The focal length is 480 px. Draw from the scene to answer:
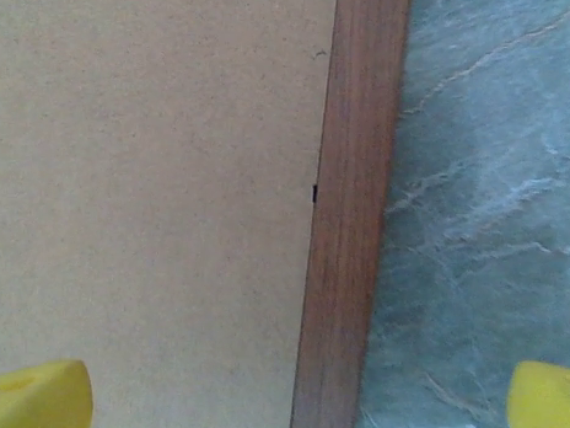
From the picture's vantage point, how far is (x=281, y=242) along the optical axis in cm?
12.7

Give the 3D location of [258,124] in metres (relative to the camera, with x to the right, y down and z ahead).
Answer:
(-0.007, -0.023, 0.124)

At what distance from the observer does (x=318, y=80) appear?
0.118 metres

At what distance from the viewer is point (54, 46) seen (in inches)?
5.35

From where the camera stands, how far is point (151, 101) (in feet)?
0.429

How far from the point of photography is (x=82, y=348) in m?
0.149

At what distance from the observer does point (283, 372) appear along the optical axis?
0.437 feet

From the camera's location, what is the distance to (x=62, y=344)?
5.96 inches

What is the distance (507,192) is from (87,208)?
11.4cm

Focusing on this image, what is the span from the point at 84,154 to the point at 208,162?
0.038 metres

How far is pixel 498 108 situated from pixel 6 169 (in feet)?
0.456

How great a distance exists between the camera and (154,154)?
0.437ft

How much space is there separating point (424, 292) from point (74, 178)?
0.338ft

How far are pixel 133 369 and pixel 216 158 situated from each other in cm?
6.9

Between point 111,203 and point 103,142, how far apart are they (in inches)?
0.69

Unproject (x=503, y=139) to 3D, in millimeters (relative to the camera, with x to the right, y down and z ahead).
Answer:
(51, -17, 110)

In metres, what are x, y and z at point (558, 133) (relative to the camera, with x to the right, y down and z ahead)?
(0.062, -0.018, 0.107)

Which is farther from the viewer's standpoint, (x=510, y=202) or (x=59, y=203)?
(x=59, y=203)

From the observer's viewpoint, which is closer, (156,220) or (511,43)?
(511,43)

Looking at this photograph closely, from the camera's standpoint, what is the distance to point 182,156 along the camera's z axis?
0.430 ft
